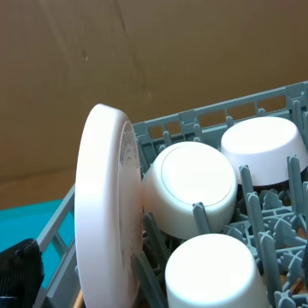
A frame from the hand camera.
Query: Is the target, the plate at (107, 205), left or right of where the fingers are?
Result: left
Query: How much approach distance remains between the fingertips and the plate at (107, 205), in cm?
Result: 7.9cm
